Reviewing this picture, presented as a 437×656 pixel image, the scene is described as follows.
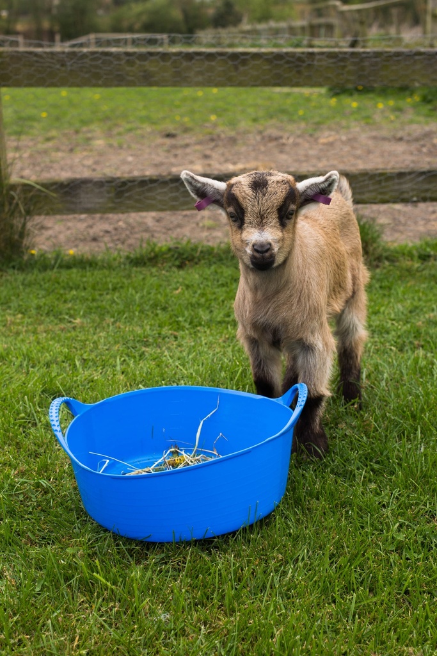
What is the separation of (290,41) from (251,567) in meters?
6.59

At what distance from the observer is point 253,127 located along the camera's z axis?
10008 mm

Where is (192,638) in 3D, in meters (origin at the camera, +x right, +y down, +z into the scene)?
(-0.09, 1.08, 2.34)

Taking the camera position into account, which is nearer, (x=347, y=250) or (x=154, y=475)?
(x=154, y=475)

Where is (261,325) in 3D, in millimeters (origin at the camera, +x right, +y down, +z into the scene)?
(207, -11, 3248)

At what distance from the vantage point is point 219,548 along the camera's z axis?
9.12ft

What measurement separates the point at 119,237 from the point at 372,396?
3.44m

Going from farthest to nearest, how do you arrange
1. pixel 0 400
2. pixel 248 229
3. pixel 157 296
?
pixel 157 296 > pixel 0 400 > pixel 248 229

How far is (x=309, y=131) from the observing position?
958cm

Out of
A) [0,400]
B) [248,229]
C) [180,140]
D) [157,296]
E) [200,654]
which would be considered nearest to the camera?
[200,654]

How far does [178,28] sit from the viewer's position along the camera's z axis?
30.2 meters

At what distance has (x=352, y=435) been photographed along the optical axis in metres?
3.52

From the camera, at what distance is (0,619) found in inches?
93.4

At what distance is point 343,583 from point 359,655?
0.30m

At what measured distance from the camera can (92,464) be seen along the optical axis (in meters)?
3.27

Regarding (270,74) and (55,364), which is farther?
(270,74)

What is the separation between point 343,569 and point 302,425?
0.89m

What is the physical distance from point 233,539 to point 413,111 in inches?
359

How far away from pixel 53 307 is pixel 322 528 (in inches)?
118

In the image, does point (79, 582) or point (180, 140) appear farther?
point (180, 140)

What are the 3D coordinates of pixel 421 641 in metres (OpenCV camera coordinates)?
(0.70, 1.08, 2.32)

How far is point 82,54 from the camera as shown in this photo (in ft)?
17.9

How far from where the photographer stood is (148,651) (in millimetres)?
2295
